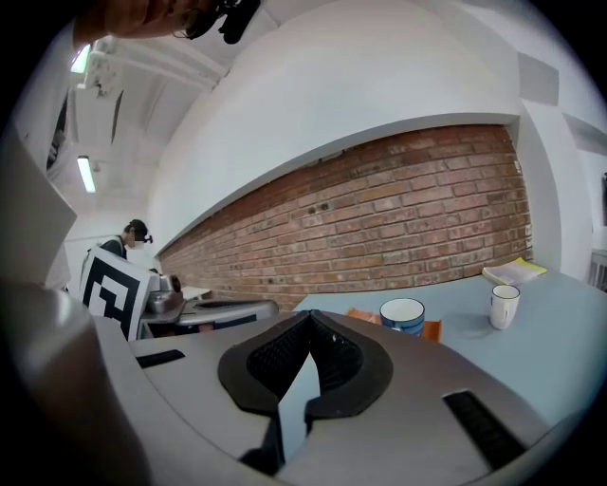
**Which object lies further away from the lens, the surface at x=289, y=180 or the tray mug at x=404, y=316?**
The surface at x=289, y=180 is more distant.

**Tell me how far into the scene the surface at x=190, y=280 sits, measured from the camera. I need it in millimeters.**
Somewhere near 1591 millimeters.

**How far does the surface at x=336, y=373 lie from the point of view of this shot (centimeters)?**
About 7.0 centimeters.

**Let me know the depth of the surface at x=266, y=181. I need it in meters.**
The camera is 0.734 meters from the surface at x=266, y=181.

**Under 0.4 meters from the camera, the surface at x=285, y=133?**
No.

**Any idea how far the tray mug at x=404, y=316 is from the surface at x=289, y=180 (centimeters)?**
It comes to 75.9 centimeters.

